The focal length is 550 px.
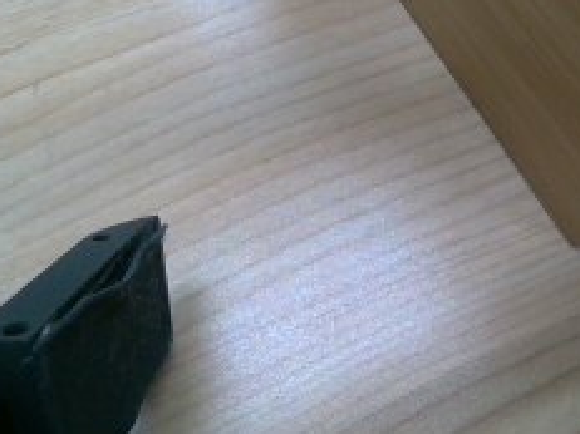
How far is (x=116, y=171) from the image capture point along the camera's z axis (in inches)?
4.78

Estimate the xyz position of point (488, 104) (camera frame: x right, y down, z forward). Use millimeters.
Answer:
(43, -25, 115)

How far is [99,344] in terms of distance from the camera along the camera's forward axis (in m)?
0.07

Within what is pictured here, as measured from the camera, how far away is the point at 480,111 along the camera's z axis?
0.393 ft

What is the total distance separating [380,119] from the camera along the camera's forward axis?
0.402 feet

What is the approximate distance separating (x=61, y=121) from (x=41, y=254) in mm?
33

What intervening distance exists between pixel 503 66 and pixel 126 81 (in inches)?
3.32

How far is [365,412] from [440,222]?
0.04m

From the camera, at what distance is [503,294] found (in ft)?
0.33

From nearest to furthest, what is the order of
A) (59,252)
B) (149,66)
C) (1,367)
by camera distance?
(1,367) < (59,252) < (149,66)

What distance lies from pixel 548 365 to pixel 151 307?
70 mm

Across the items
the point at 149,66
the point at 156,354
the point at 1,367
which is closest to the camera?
the point at 1,367

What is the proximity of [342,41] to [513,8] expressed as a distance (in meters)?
0.05

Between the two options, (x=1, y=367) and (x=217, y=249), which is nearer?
(x=1, y=367)

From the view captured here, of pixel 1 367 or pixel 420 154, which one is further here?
pixel 420 154

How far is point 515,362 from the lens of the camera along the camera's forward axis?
0.311 ft

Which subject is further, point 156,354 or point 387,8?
point 387,8

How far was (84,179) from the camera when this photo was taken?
0.397ft

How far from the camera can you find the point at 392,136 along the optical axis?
12.0 cm

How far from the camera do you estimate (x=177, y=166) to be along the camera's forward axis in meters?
0.12

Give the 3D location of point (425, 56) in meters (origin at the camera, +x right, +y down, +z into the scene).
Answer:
(0.033, -0.039, 0.130)

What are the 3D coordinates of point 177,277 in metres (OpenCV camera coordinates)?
(-0.022, 0.012, 0.109)

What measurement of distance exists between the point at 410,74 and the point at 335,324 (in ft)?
0.21
